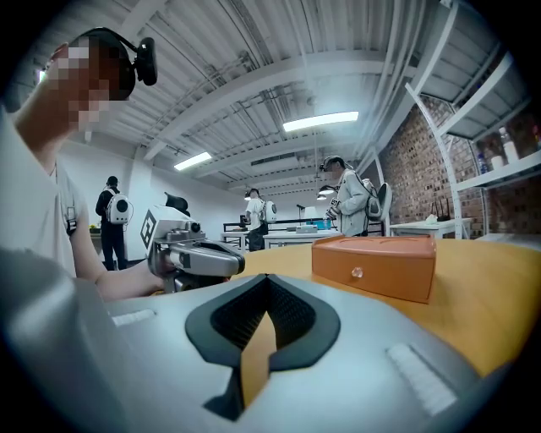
So which is further, the surface at [252, 156] or the box? Use a full sentence.

Between the surface at [252, 156] and the box, the one lying at greater depth is the surface at [252, 156].

Depth of the surface at [246, 158] from the viewer? Use a full sentence.

The camera sees the surface at [246, 158] at a depth of 3.57m.

what is distance of the surface at [338, 141] to the camera
Use a full sentence.

In camera coordinates, the surface at [338, 141] has a depth of 2.88m.

